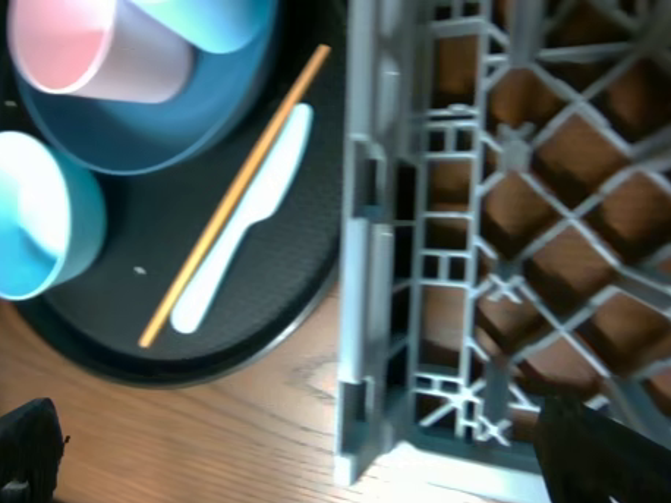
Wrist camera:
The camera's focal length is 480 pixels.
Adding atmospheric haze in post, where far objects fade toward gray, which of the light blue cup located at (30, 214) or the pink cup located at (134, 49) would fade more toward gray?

the light blue cup

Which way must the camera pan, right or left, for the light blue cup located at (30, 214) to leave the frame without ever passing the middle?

right

